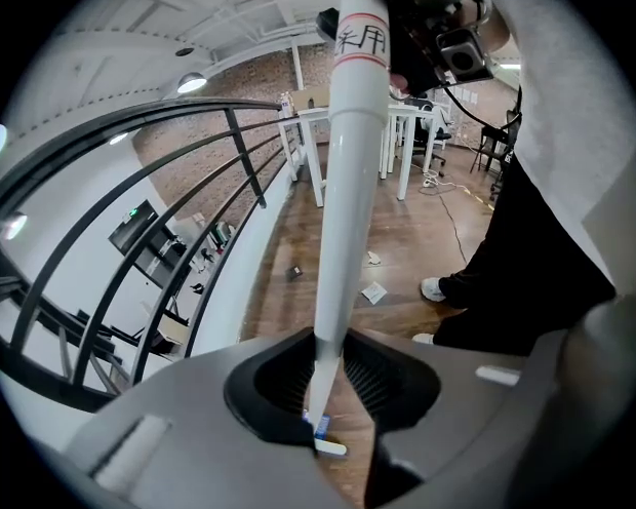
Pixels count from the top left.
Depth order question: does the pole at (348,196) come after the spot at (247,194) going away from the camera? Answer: no
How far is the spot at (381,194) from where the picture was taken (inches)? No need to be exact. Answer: Maybe 54 in.
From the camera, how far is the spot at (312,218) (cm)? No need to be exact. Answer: About 126 cm from the camera.
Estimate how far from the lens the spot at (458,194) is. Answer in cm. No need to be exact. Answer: I'd say 123 cm.
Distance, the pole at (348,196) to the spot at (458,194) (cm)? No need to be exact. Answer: I get 198 cm.
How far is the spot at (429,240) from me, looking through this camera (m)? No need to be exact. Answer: It's roughly 0.89 m from the lens.
